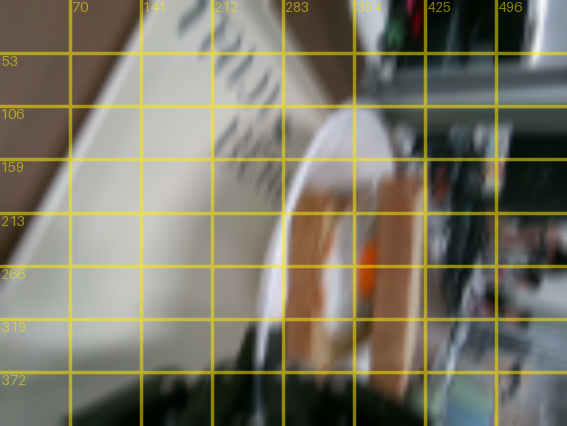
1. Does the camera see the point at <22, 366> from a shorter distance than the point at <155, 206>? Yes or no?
yes
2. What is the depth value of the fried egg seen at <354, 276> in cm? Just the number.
20.5
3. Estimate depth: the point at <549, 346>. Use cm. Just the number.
112.5
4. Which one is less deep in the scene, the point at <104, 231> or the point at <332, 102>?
point at <104, 231>
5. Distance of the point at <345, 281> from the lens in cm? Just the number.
19.9
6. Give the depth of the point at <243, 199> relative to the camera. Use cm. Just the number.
19.7
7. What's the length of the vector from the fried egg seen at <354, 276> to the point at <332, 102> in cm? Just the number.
14.9
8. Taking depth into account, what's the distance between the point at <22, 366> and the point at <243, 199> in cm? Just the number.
12.1
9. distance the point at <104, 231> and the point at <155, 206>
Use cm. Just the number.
2.5
